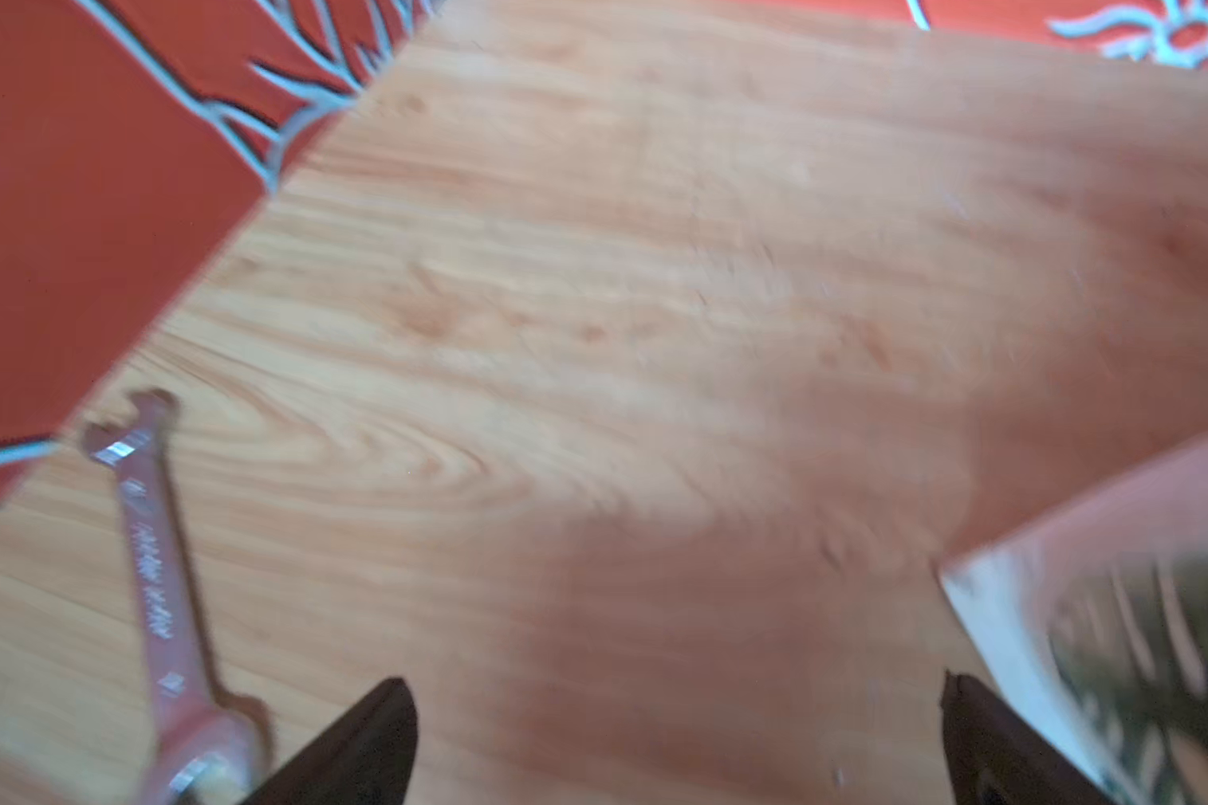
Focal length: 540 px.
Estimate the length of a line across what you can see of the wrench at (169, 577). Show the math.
True size ≈ 13.5 cm
Edge pixels: (147, 391), (195, 781)
Size in pixels = √((195 - 147)² + (781 - 391)²) = 393 px
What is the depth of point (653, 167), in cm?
27.5
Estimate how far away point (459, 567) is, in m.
0.18
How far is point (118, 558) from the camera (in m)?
0.18
